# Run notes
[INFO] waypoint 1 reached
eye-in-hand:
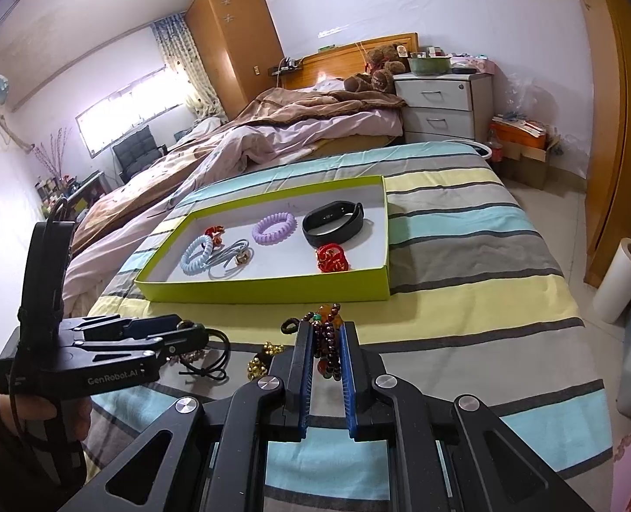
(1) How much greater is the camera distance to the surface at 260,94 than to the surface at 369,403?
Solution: 82.0 in
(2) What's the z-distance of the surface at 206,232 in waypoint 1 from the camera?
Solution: 13.4 in
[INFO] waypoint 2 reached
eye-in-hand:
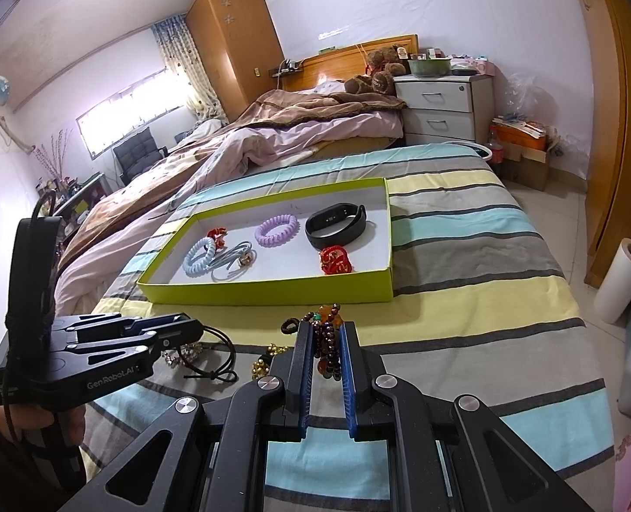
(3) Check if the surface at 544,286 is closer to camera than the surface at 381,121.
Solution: Yep
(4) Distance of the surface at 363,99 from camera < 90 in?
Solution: Yep
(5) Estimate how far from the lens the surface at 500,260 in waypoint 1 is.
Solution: 7.3 in
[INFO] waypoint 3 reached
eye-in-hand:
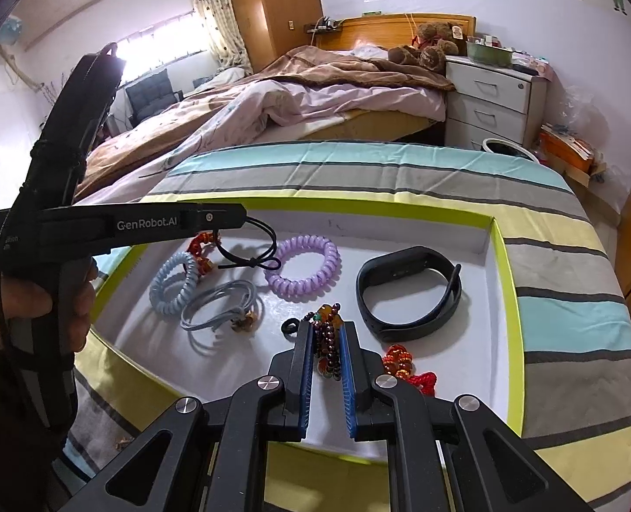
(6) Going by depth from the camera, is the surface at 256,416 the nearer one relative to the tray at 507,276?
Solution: Yep
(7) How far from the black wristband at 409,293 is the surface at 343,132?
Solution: 31.8 in
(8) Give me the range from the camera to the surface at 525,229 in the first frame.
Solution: 7.8 in
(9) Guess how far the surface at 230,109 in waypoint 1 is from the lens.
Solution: 95.6 in
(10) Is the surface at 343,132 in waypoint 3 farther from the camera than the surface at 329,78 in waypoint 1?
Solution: Nope
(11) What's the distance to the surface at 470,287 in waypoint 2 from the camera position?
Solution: 7.1 in
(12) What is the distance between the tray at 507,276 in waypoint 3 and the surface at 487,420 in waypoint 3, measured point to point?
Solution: 3.9 in
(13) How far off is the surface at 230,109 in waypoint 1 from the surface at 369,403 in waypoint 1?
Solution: 117.8 in
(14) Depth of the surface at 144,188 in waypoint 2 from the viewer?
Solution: 47.2 in
